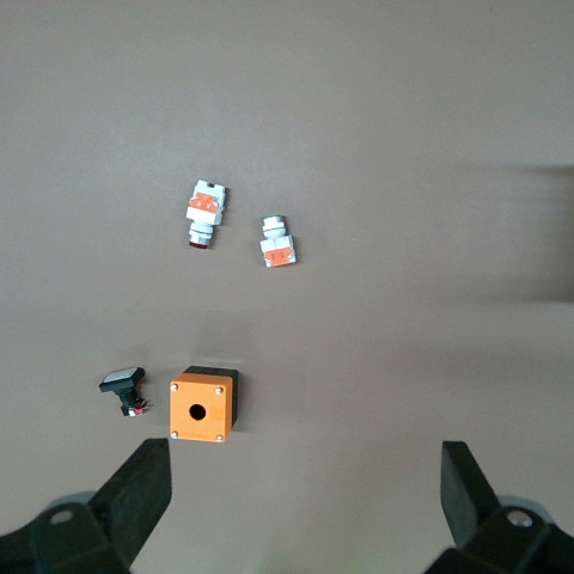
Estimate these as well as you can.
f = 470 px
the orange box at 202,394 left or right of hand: Left
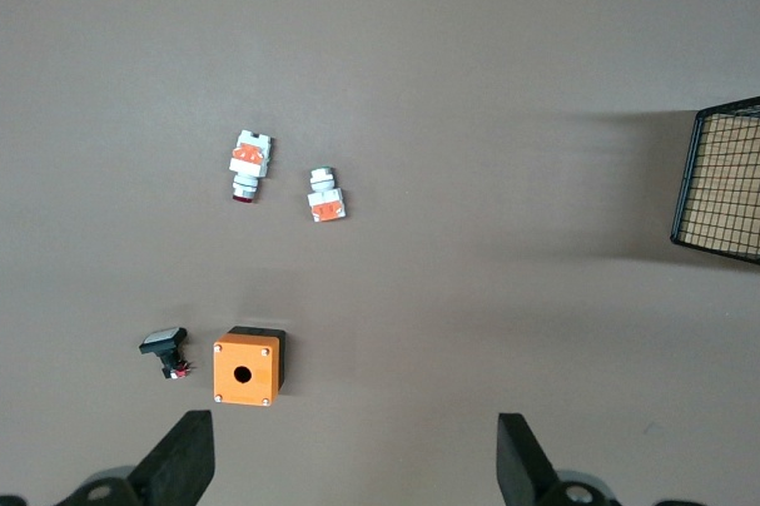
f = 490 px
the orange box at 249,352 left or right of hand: Left
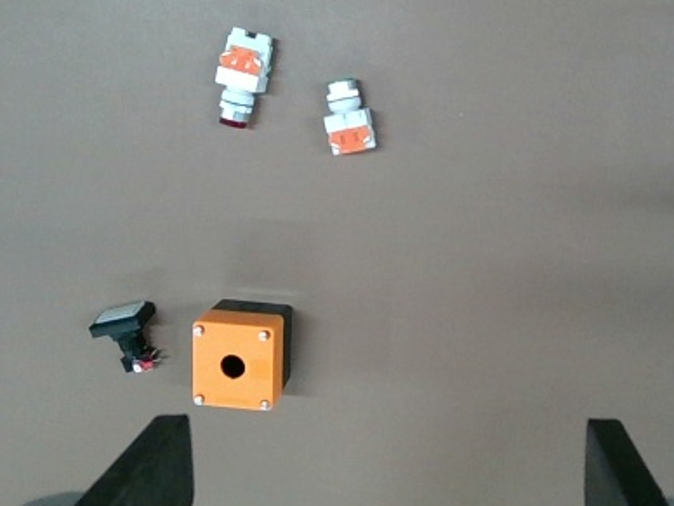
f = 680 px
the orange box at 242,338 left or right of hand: Left
